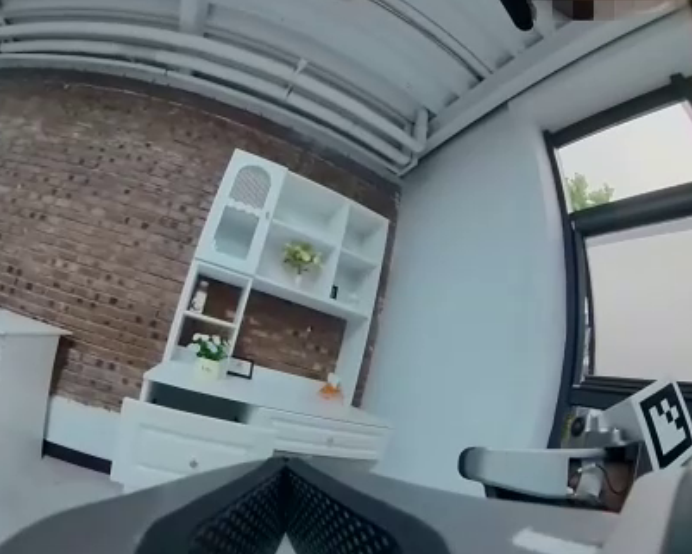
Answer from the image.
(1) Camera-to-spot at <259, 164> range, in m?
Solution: The spot at <259, 164> sits about 1.35 metres away.
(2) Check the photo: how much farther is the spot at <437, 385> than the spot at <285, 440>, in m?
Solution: About 0.58 metres.
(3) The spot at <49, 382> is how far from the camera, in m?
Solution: Somewhere near 0.70 metres.
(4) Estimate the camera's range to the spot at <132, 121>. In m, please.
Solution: About 1.29 metres from the camera.
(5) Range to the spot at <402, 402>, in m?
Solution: Roughly 1.48 metres from the viewpoint.
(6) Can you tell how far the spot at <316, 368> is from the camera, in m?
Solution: 1.61 metres.
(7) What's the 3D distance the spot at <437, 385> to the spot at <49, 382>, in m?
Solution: Just about 2.08 metres.
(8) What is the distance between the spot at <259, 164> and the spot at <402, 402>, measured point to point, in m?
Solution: Close to 1.59 metres.
